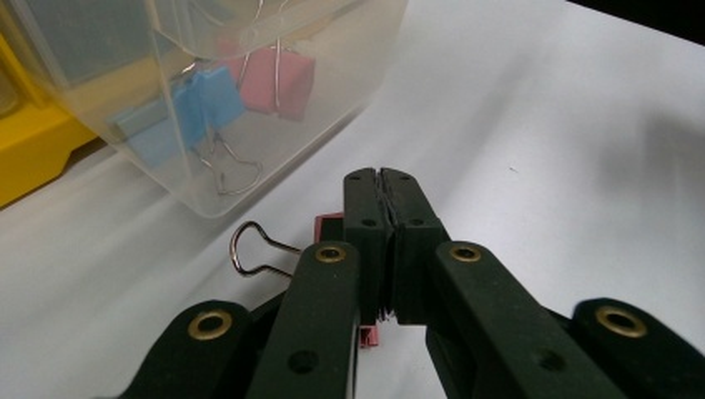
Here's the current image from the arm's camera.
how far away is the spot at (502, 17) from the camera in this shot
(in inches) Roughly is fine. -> About 13 in from the camera.
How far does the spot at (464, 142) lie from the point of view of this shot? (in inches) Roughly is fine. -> Around 8 in.
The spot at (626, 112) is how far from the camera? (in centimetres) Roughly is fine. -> 25 cm from the camera.
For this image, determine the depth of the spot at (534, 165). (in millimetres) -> Roughly 199 mm.
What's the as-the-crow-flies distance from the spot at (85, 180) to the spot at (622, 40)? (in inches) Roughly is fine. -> Somewhere around 17 in.
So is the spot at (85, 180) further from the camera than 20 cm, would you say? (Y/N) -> N
